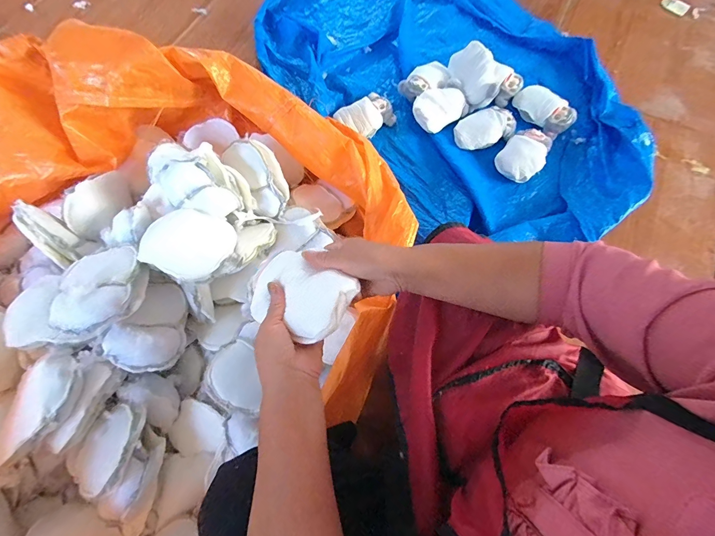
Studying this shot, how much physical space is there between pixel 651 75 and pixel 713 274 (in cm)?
68.7

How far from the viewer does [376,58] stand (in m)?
1.073

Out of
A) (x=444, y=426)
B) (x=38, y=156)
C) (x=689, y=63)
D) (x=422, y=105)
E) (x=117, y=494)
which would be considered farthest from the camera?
(x=689, y=63)

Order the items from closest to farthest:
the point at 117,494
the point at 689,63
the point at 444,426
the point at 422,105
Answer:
the point at 444,426 < the point at 117,494 < the point at 422,105 < the point at 689,63

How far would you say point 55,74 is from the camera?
0.607 m

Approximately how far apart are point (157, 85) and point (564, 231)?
99.8 centimetres

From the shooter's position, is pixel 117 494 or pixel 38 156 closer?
pixel 117 494

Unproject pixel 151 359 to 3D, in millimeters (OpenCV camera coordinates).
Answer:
(-362, 161, 552)

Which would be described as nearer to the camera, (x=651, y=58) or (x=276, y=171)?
(x=276, y=171)

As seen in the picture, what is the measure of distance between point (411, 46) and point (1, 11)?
143.7cm

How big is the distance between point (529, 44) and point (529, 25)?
0.073 meters

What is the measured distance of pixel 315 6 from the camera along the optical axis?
1147 mm

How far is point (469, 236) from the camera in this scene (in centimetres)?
44.1

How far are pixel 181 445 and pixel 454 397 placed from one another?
567mm

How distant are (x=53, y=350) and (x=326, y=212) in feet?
1.911

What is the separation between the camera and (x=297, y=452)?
305mm

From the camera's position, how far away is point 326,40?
1.043 m

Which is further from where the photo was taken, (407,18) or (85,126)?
(407,18)

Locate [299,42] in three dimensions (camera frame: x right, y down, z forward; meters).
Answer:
(-0.191, -0.742, 1.053)

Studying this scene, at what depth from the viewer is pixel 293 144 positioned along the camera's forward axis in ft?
2.339

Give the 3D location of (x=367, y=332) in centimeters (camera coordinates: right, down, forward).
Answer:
(1.8, 12.2, 59.8)

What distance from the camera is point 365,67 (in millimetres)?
1058

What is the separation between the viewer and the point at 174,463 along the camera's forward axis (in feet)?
2.034
